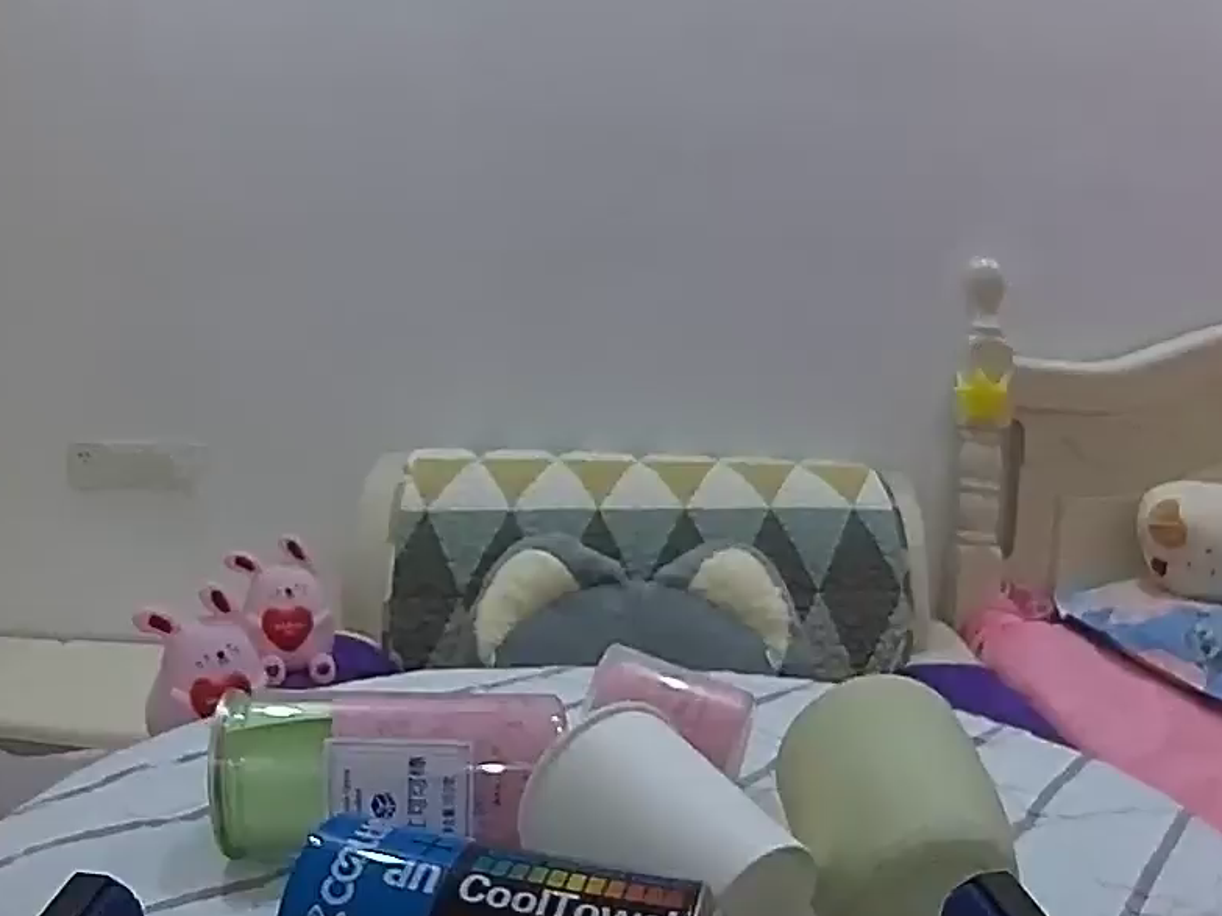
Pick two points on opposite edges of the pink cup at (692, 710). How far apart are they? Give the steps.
True size ≈ 7.2 cm
Endpoints: (598, 663), (747, 738)
Size in the image = √((747 - 598)² + (738 - 663)²) = 167 px
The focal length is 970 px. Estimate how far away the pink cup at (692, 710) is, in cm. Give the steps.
Distance = focal length × true size / size in the image = 970 × 7.2 / 167 = 41.8 cm
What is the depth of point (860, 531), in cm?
117.0
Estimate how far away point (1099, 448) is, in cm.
123.3
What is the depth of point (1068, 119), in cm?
115.1
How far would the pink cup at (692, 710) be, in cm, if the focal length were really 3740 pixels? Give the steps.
Distance = focal length × true size / size in the image = 3740 × 7.2 / 167 = 161.2 cm
